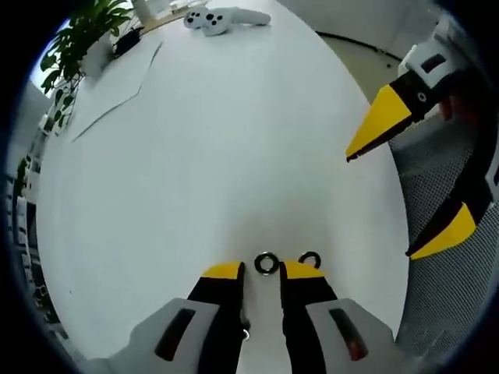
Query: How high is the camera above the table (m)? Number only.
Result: 0.134
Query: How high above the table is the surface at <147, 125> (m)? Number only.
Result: 0.000
